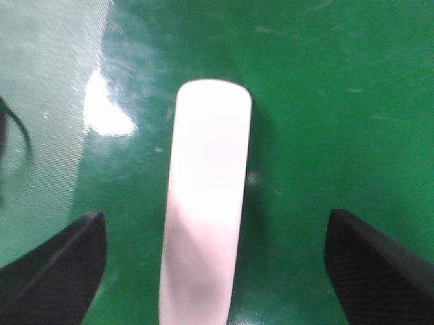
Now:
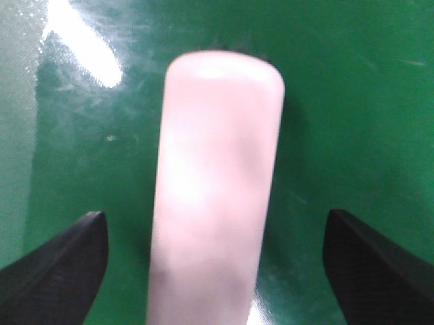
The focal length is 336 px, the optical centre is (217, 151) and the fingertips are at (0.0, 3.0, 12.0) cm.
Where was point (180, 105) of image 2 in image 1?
[185, 120]
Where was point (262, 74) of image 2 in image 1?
[237, 93]
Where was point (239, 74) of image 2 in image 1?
[221, 93]
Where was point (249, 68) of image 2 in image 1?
[228, 89]
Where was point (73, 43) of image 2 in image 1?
[113, 82]
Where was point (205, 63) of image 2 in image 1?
[200, 87]
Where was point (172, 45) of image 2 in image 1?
[181, 81]
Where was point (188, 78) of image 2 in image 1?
[190, 99]
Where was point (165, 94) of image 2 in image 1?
[175, 112]
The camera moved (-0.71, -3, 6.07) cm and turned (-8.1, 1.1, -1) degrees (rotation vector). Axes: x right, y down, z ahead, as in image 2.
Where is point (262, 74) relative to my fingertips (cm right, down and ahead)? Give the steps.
Match in image 1: (237, 93)
Lens distortion: small
Corrected for the turn = (237, 93) rotated by (8.1, -1.1, 1) degrees = (233, 43)
Shift in y = 43 - 74 = -31 px
Pixels from centre = 43 - 151 = -108 px
Depth = (focal length × move down - pixels from centre × move ahead) / shift = (336 × (-3) - (-108) × 6.07) / (-31) = (-1008 - (-655.56)) / (-31) = -352.44 / (-31) = 11.4 cm
Right of the camera = (x - centre x) × depth / focal length = (262 - 217) × 11.4 / 336 = 1.5 cm
Down from the camera = (y - centre y) × depth / focal length = (74 - 151) × 11.4 / 336 = -2.6 cm
From the fingertips = (right, down, depth) - fingertips = (1.5, -2.6, 11.4) - (0.0, 3.0, 12.0) = (1.5, -5.6, -0.6) cm
If I closed now, would that point be between the fingertips? no
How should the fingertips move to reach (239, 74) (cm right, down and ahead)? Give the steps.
Match in image 1: (221, 93)
Lens distortion: small
Corrected for the turn = (221, 93) rotated by (8.1, -1.1, 1) degrees = (216, 43)
Shift in y = 43 - 74 = -31 px
Pixels from centre = 43 - 151 = -108 px
Depth = (focal length × move down - pixels from centre × move ahead) / shift = (336 × (-3) - (-108) × 6.07) / (-31) = (-1008 - (-655.56)) / (-31) = -352.44 / (-31) = 11.4 cm
Right of the camera = (x - centre x) × depth / focal length = (239 - 217) × 11.4 / 336 = 0.7 cm
Down from the camera = (y - centre y) × depth / focal length = (74 - 151) × 11.4 / 336 = -2.6 cm
From the fingertips = (right, down, depth) - fingertips = (0.7, -2.6, 11.4) - (0.0, 3.0, 12.0) = (0.7, -5.6, -0.6) cm
If I closed now, would that point be between the fingertips? no
